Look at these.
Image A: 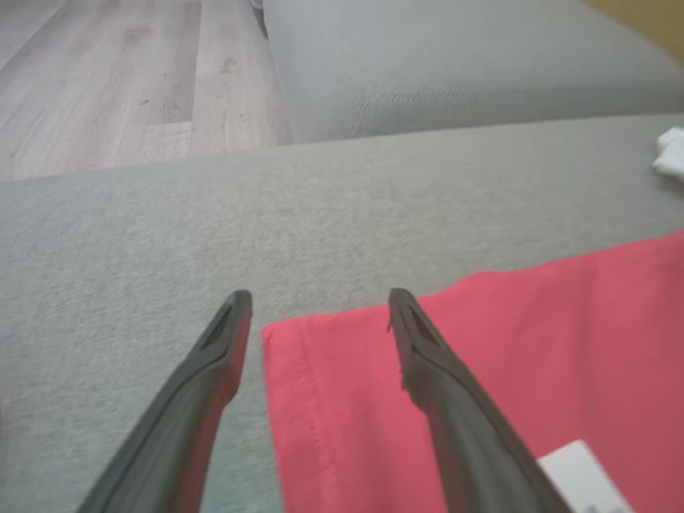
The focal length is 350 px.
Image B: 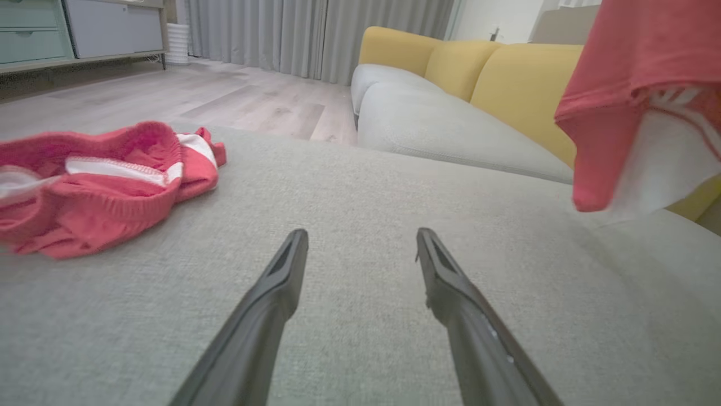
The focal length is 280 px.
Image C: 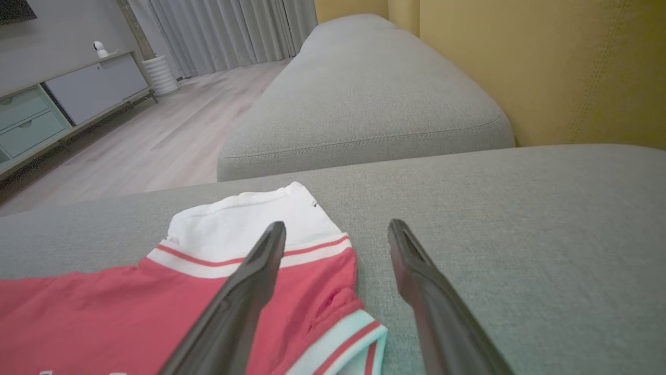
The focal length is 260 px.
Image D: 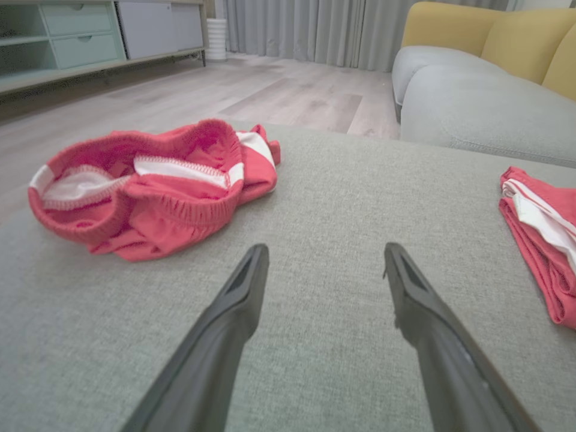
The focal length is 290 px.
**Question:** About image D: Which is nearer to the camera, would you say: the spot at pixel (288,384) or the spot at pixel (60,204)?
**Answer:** The spot at pixel (288,384).

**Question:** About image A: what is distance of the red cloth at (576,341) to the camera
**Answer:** About 14.9 centimetres.

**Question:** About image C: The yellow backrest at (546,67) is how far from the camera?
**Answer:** The depth is 37.7 centimetres.

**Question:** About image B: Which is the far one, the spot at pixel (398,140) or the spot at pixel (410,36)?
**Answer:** the spot at pixel (410,36)

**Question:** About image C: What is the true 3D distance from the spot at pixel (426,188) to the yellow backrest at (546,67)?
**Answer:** Around 34.0 centimetres, point to point.

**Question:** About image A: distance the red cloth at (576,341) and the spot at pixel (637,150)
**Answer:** Close to 21.4 centimetres.

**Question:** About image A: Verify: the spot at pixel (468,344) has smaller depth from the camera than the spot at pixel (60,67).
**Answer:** Yes

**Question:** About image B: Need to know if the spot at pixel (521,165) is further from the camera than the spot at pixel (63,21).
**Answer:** No

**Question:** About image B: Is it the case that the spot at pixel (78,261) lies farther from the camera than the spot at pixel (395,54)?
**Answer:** No

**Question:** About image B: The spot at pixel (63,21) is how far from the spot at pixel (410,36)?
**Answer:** That's roughly 247.1 centimetres.

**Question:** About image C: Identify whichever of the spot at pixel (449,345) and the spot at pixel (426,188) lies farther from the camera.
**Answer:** It's the spot at pixel (426,188).

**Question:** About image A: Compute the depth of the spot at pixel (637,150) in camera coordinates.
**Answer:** Approximately 27.6 centimetres.

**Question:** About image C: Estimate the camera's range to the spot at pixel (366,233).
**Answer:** It's about 19.8 centimetres away.

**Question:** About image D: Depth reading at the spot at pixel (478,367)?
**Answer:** 5.4 centimetres.

